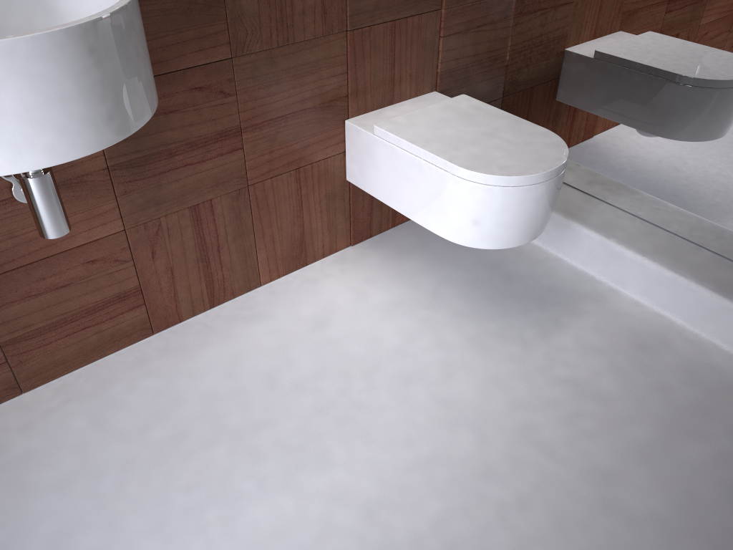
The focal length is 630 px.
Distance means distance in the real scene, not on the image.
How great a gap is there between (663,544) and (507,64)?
1404mm

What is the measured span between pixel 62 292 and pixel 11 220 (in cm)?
21

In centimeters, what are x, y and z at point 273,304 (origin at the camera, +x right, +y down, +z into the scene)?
(-25, 8, 171)

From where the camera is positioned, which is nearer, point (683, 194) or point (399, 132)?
point (399, 132)

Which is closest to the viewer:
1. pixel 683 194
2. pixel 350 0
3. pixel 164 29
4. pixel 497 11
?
pixel 164 29

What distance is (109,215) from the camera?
1.38 meters

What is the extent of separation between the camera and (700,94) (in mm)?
1546

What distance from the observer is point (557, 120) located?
1.90m

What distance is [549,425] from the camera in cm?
138

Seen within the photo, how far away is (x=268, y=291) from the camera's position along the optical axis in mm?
1752

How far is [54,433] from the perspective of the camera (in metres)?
1.36

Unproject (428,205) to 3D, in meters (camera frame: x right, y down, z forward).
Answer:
(0.15, -0.17, 1.53)

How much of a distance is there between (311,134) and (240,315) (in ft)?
1.66

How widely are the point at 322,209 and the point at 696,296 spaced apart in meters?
1.00

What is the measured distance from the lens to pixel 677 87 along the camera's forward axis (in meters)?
1.58

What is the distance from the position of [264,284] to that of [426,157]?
60cm

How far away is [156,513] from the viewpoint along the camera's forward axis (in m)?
1.21

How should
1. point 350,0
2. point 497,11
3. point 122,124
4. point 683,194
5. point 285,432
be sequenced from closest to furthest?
point 122,124 < point 285,432 < point 350,0 < point 683,194 < point 497,11

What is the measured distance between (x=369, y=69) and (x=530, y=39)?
0.55 meters

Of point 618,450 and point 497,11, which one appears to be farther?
point 497,11

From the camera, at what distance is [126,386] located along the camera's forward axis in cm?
147

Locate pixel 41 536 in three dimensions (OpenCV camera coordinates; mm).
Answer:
(-602, 484, 1175)

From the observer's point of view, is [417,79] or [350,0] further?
[417,79]
